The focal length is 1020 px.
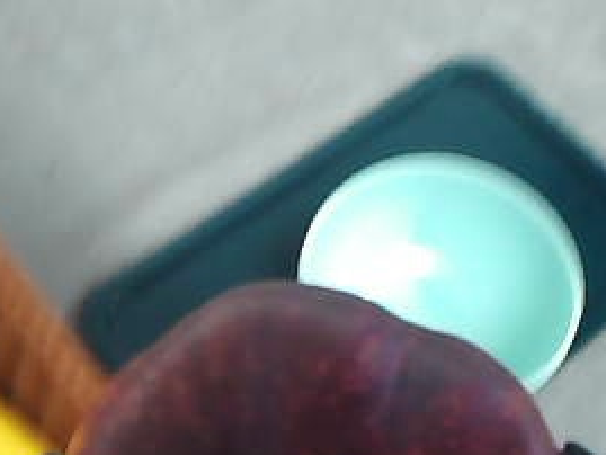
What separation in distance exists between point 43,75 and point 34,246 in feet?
0.34

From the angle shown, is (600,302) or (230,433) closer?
(230,433)

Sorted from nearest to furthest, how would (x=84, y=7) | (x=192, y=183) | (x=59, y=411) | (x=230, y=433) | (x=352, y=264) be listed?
1. (x=230, y=433)
2. (x=59, y=411)
3. (x=352, y=264)
4. (x=192, y=183)
5. (x=84, y=7)

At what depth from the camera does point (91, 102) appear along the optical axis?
0.54 metres

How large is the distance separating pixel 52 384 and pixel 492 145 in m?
0.26

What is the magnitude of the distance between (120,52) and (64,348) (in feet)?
0.69

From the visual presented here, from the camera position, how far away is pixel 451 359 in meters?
0.11

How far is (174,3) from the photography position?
0.58 meters

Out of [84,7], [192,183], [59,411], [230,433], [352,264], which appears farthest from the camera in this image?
[84,7]

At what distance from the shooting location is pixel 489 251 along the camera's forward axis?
1.574 ft

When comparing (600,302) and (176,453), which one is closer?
(176,453)

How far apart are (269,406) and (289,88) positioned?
46.4 centimetres

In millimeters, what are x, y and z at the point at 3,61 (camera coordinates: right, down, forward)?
(-160, -89, 551)

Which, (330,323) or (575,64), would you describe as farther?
(575,64)

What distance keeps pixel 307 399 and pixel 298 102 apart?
458 millimetres

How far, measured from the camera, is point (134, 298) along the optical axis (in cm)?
48.3

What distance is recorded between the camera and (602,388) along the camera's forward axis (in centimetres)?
47.8

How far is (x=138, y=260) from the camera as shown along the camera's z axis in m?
0.49

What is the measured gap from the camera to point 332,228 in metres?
0.47

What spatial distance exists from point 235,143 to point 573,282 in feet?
0.63

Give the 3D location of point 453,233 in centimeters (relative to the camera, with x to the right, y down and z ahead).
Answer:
(7.2, 0.3, 48.8)

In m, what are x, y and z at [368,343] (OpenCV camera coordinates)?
(0.007, 0.012, 0.106)

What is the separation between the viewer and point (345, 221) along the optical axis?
0.47 meters
